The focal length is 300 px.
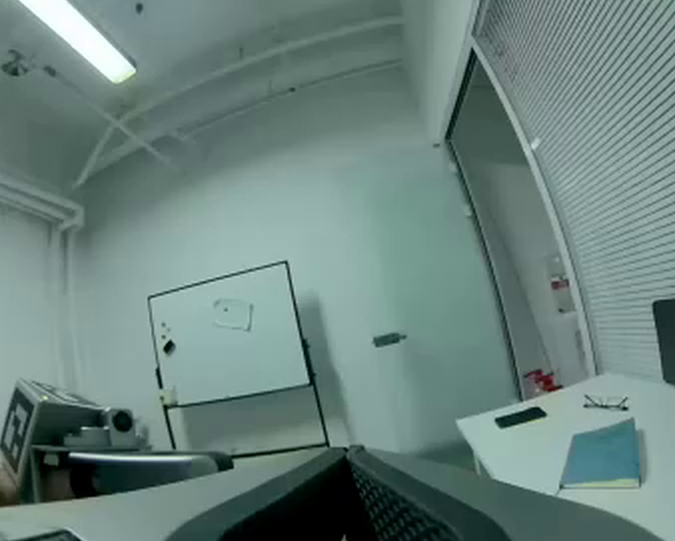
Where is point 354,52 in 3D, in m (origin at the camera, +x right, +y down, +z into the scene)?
(0.130, -1.928, 2.385)

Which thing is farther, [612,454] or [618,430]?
[618,430]

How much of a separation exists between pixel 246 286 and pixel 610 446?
2.081m

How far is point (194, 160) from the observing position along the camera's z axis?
106.74 inches

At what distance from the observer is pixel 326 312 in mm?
2295

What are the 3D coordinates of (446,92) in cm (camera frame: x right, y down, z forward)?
(68.1, -115.2, 173.8)

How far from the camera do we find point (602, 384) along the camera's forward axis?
2.417ft

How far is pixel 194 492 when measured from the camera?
0.061m

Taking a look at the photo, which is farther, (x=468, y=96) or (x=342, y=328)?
(x=342, y=328)

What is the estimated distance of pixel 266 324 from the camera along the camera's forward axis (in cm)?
204.4

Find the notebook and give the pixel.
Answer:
(600,460)

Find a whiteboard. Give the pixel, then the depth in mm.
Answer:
(234, 336), 2050 mm

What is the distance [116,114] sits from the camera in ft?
7.822

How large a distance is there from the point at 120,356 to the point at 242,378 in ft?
4.805

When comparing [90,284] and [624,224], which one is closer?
[624,224]

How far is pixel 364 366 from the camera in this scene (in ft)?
7.181

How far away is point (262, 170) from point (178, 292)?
124.2 centimetres

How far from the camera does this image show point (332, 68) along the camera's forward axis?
2.467 meters

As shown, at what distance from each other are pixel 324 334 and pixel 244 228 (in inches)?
43.69
